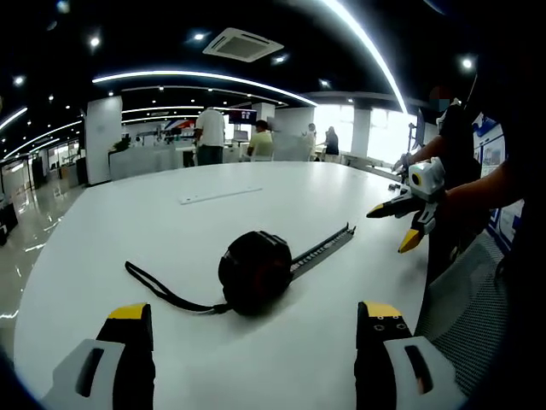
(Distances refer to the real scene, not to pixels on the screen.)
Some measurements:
Distance from the point at <394, 319> to the point at <152, 180>? Use a full sentence.
=> Taking depth into account, the point at <152, 180> and the point at <394, 319> are 90.5 cm apart.
Tell me if the point at <161, 351> is farther away than the point at <152, 180>. (Y/N)
=> N.
Is distance camera to the point at <394, 319> smaller than 5 cm? (Y/N)
=> N.
In this picture, how far from the camera is the point at <268, 352>? Tell me briefly.
=> The point at <268, 352> sits 14.5 cm from the camera.
Camera-to-point at <298, 364> range? Use a full sentence.
=> Seen from the camera, the point at <298, 364> lies at a depth of 13.1 cm.
how far away is the point at <320, 79> from the camera in this shot
Use a full sentence.
=> The camera sees the point at <320, 79> at a depth of 365.2 cm.
Please determine how far apart the point at <161, 351> and the point at <298, 364> are. Use a full sentence.
=> Between the point at <161, 351> and the point at <298, 364>, the distance is 14.0 cm.
Please verify whether the lens is less than 3.6 cm from the point at <136, 307>. (Y/N)
=> N.
